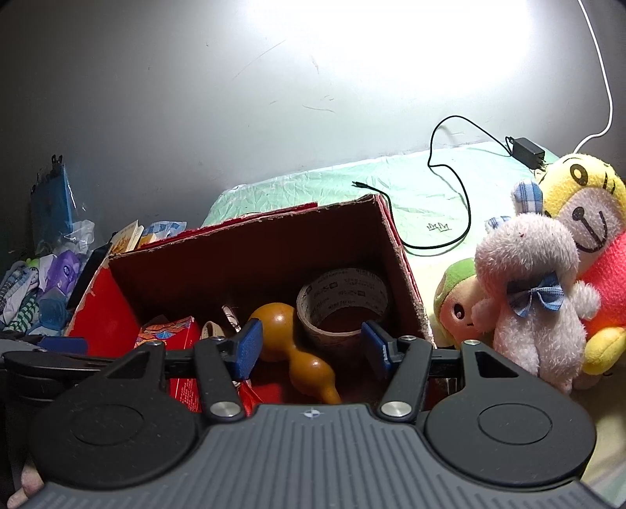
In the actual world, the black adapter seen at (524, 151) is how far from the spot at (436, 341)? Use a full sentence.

The black adapter seen at (524, 151) and the spot at (436, 341) are 18.0 in apart.

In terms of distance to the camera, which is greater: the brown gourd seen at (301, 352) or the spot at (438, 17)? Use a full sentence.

Checking the brown gourd seen at (301, 352) against the spot at (438, 17), the farther from the camera turns out to be the spot at (438, 17).

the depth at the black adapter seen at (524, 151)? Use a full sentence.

From the viewpoint of this photo, the black adapter seen at (524, 151) is 17.4 in away.

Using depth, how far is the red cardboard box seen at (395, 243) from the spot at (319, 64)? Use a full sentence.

In the real scene, the red cardboard box seen at (395, 243) and the spot at (319, 64) are separated by 18.2 in, point to point.

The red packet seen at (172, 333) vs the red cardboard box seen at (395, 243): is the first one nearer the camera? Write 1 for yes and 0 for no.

0

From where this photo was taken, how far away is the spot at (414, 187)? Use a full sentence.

From where the picture was taken, the spot at (414, 187) is about 18.8 in away.

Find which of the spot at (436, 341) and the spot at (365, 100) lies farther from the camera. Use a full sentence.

Of the spot at (436, 341) and the spot at (365, 100), the one with the larger depth is the spot at (365, 100).

